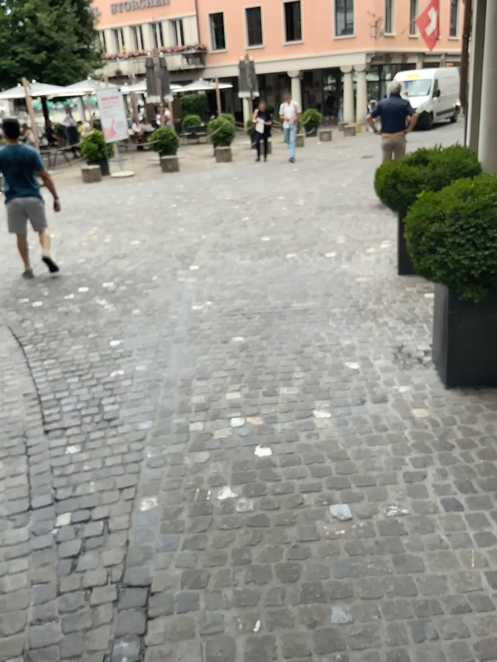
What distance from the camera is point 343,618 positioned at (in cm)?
195

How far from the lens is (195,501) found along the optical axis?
2.64 meters

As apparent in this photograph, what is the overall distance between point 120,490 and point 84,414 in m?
0.87

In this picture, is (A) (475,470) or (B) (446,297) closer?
(A) (475,470)

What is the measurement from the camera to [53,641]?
6.49 feet

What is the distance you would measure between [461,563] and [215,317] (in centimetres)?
315

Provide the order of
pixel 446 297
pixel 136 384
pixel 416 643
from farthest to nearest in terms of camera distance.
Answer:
pixel 136 384
pixel 446 297
pixel 416 643

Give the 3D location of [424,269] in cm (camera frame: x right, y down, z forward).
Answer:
(96, -33, 325)

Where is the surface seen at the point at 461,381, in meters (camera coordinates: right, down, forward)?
(1.19, 0.28, 3.37)

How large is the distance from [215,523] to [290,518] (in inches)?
12.2

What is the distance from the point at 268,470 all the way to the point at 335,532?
0.54 m

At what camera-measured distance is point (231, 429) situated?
10.6 ft

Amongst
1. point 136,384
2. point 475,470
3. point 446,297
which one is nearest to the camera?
point 475,470

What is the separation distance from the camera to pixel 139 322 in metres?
4.98

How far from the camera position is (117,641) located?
6.41 feet

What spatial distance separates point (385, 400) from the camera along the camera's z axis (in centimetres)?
338

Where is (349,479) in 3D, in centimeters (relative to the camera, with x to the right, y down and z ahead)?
(45, 66, 270)

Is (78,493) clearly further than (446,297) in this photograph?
No

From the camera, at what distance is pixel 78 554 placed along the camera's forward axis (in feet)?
7.77

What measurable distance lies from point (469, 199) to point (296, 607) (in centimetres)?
222

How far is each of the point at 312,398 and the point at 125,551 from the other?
4.90ft

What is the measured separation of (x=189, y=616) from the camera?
2.03 metres
